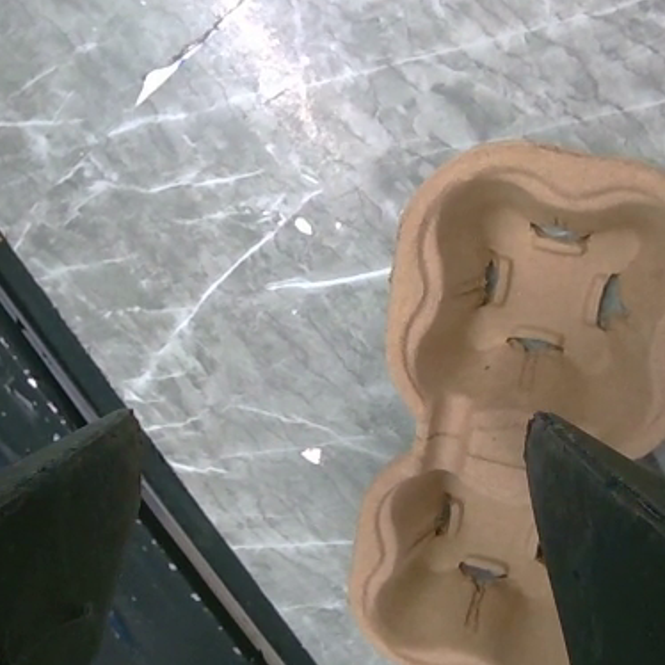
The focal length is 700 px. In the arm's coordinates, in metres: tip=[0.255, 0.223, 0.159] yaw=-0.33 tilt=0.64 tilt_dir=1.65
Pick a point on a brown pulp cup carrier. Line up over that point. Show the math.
Brown pulp cup carrier: at (560, 278)
Spot straight below the gripper: (429, 312)
Offset right in the image: about 0.042 m
Offset up in the image: about 0.006 m
Image right, in the arm's axes = (cos(yaw), sin(yaw)) = (cos(-0.33), sin(-0.33)) = (0.946, -0.324)
Image up, in the arm's axes = (-sin(yaw), cos(yaw)) = (0.324, 0.946)
Move = offset right * image right + offset up * image up = 0.042 * (0.946, -0.324) + 0.006 * (0.324, 0.946) = (0.042, -0.008) m
Target = tip + move = (0.255, 0.223) + (0.042, -0.008) = (0.297, 0.215) m
Length of the move = sqrt(0.042^2 + (-0.008)^2) = 0.043 m
Lined up to begin with (within 0.02 m)? 0.043 >= 0.02, so no
